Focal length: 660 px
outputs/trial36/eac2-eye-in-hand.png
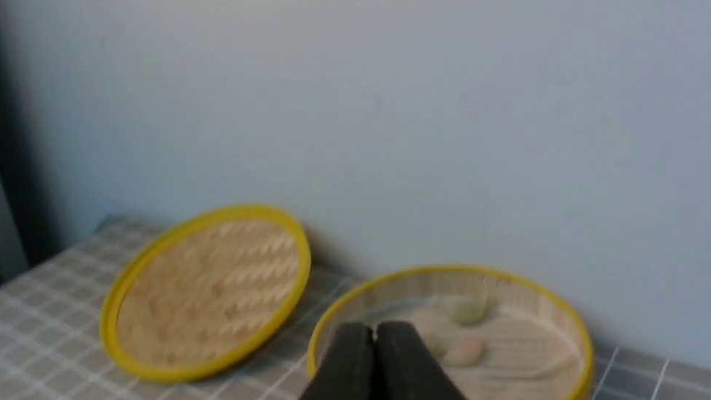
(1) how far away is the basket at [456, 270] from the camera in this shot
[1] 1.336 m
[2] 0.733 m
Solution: [2]
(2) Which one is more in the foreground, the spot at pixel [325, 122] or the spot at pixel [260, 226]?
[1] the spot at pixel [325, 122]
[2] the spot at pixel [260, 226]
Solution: [1]
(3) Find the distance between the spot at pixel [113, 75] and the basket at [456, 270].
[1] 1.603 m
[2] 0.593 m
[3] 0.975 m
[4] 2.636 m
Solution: [2]
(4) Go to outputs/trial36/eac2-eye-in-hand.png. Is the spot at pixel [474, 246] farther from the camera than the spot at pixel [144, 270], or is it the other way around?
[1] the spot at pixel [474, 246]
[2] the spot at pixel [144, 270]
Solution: [2]
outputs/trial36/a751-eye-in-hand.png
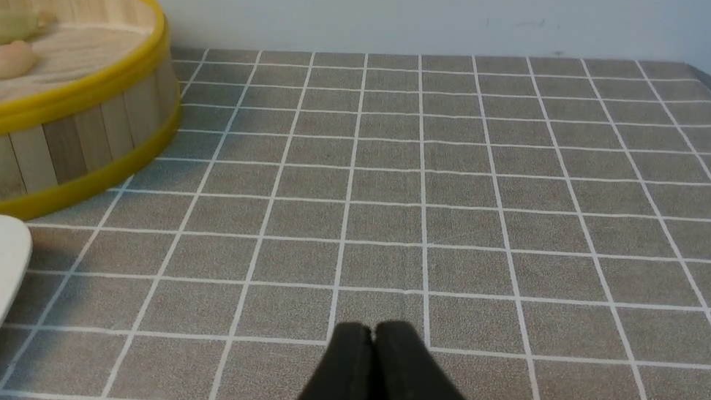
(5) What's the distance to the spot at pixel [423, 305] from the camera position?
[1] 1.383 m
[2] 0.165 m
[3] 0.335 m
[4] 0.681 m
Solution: [3]
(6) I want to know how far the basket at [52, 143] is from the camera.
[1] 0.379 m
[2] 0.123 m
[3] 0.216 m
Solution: [1]
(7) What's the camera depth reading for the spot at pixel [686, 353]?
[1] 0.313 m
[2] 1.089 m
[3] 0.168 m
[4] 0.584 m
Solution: [1]
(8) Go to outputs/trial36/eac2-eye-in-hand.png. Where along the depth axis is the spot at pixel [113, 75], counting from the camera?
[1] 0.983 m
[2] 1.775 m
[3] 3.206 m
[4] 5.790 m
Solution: [1]
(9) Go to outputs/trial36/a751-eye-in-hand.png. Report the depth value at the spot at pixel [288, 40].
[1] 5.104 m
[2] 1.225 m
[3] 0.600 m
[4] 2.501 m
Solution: [3]
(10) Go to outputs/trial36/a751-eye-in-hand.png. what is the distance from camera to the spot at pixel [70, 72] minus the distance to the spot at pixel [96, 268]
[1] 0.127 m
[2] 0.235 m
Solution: [1]
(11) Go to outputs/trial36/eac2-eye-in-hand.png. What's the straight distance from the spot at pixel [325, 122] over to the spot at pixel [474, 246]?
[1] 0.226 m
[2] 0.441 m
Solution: [1]
